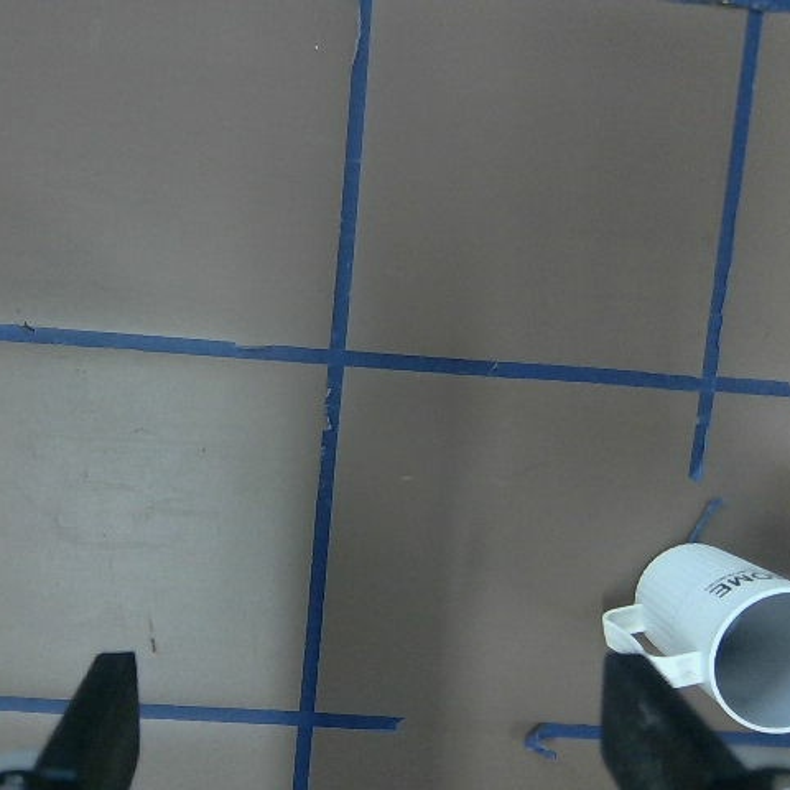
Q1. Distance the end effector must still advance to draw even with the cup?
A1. The forward offset of the cup from the gripper's fingertips along the gripper's axis is 246mm.

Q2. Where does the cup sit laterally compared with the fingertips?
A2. With respect to the gripper tips, the lateral displacement of the cup is 212mm right.

